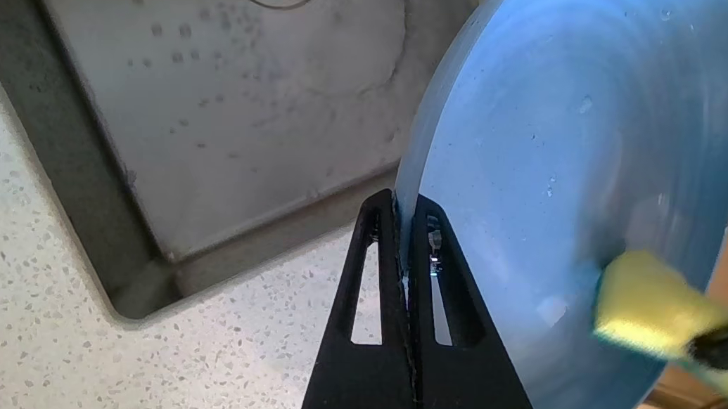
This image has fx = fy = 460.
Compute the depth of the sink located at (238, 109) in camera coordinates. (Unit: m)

0.499

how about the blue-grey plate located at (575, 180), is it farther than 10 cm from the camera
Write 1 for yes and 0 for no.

1

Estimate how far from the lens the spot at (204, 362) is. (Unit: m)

0.278

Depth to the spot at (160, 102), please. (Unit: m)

0.473

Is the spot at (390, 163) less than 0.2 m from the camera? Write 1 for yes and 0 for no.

0

